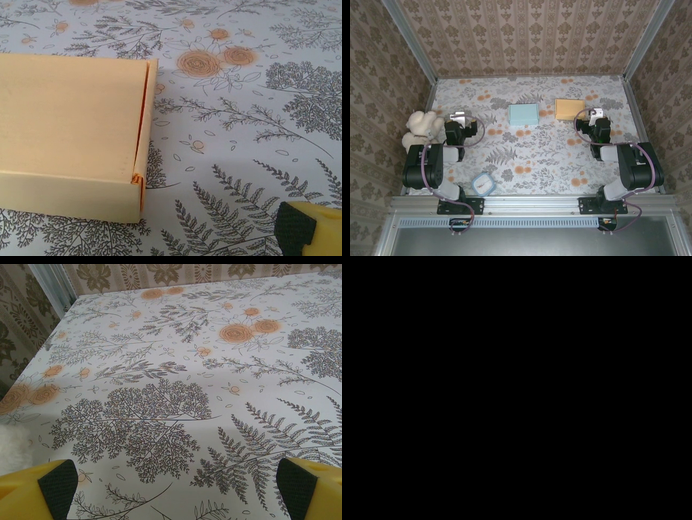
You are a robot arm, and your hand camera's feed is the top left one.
[request] Looking at the gripper, is the orange box at <32, 130> off to its left or its right?
[reply] Horizontally, the orange box at <32, 130> is offset from the gripper to the left.
[request] How far forward must the end effector still travel before its fingertips come level with the orange box at <32, 130>?
[reply] The along-axis distance from the fingertips to the orange box at <32, 130> works out to 81 mm.
